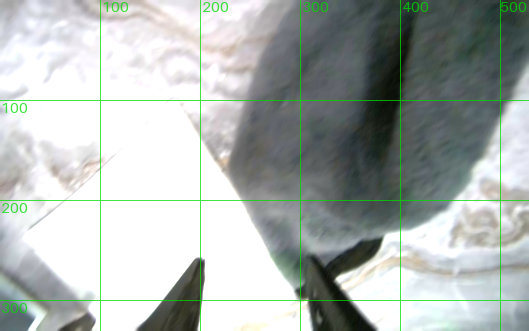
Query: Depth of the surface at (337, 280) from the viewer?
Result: About 165 mm.
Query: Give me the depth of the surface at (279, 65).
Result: Approximately 121 mm.
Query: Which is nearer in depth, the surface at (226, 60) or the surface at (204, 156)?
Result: I'd say the surface at (226, 60).
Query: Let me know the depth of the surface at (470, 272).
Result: About 137 mm from the camera.
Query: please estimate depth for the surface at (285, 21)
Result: Estimated at 114 mm.
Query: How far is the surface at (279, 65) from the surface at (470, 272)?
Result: They're about 197 mm apart.
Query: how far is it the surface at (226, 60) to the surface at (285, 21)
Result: That's roughly 44 mm.
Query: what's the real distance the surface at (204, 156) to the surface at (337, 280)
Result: Just about 154 mm.
